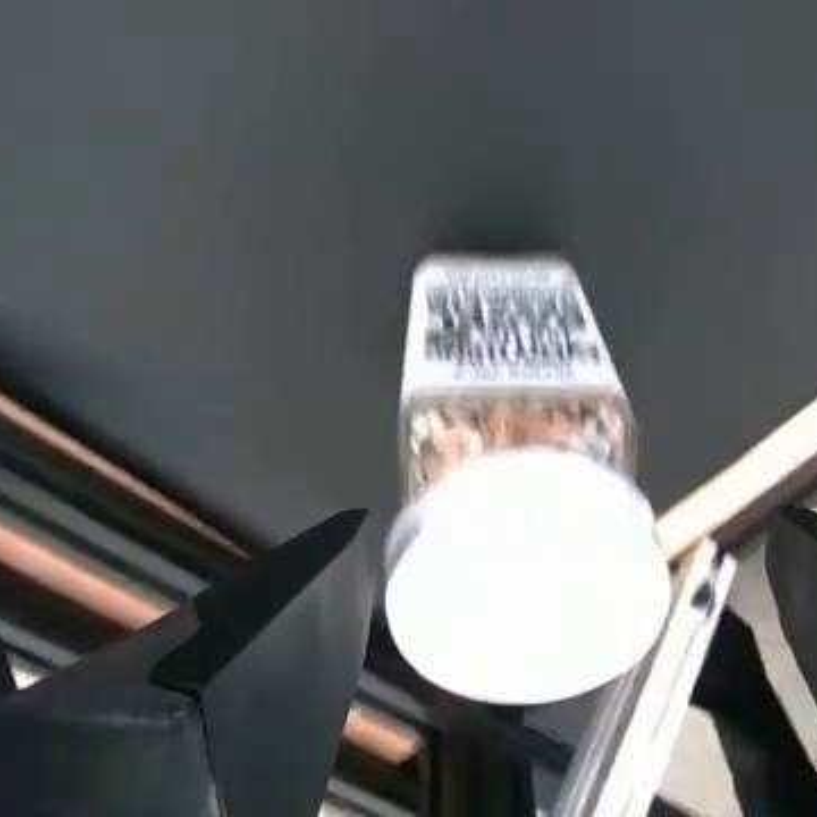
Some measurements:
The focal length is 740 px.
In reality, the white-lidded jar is 3.7 centimetres wide.
